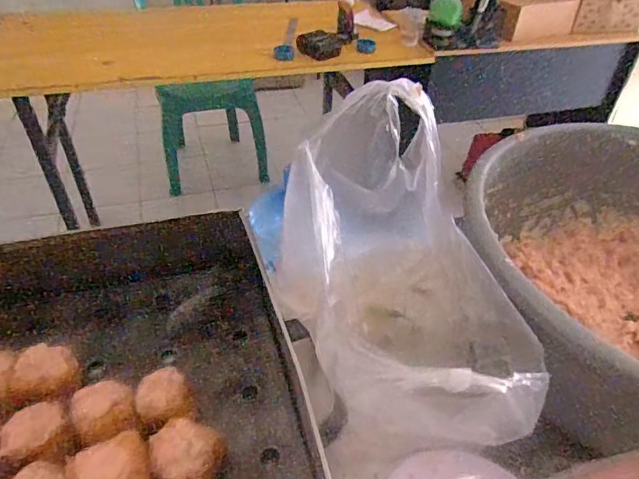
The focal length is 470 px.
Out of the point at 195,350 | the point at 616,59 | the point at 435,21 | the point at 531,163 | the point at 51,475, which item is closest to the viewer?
the point at 51,475

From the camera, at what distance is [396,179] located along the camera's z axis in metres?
0.451

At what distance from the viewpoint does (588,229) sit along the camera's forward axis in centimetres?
56.8

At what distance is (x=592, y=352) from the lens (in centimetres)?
29.0

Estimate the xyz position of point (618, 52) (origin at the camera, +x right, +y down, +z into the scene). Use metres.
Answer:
(0.988, -0.616, 1.524)

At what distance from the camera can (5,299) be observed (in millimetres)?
463

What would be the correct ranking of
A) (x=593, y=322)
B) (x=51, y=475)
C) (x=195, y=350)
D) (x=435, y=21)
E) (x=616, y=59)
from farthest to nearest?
(x=616, y=59) → (x=435, y=21) → (x=195, y=350) → (x=593, y=322) → (x=51, y=475)

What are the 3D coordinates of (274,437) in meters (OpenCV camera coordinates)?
(-0.037, 0.164, 0.393)

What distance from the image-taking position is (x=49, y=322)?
1.496ft

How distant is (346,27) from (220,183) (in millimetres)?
1095

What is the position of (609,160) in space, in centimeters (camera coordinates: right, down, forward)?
(33.7, -9.1, 53.8)

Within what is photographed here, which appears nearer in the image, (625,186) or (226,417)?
(226,417)

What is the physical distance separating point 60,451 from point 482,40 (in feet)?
4.692

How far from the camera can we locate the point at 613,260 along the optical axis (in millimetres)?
532

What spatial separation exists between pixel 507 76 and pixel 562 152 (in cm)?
108.5

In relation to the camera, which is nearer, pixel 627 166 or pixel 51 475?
pixel 51 475

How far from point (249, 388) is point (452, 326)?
0.695ft

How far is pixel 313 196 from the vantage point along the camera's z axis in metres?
0.342

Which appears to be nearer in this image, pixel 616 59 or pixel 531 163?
pixel 531 163

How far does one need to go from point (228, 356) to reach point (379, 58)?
1.140 meters

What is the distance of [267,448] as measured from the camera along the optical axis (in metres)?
0.387

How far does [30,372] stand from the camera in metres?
0.392

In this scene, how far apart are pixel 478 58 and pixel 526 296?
129.2 centimetres
